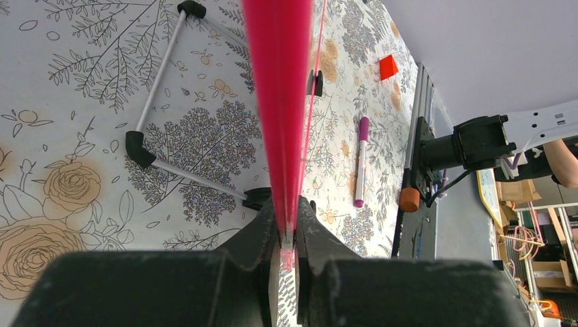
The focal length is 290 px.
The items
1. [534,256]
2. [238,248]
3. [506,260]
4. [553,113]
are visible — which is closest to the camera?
[238,248]

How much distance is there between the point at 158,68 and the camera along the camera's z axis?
0.223m

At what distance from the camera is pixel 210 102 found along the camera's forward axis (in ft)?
0.822

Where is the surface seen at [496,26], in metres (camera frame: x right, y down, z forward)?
(0.464, -0.315, 0.653)

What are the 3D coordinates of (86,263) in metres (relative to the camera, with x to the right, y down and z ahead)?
(-0.024, 0.012, 0.035)

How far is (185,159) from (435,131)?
65.7 cm

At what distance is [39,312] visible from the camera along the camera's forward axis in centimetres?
3.1

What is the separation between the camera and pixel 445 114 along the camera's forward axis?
2.668 ft

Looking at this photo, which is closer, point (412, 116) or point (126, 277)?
point (126, 277)

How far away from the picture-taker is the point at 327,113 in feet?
1.248

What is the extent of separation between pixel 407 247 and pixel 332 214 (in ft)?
0.628

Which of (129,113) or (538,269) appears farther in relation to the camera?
(538,269)

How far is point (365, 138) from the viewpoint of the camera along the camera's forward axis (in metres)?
0.424

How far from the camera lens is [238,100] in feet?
0.900

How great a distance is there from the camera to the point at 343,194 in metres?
0.363

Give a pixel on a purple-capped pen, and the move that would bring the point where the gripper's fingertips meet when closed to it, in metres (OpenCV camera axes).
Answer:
[360,160], offset (0.100, -0.027, 0.258)

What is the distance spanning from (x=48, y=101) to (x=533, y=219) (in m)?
4.682

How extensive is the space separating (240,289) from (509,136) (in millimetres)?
549
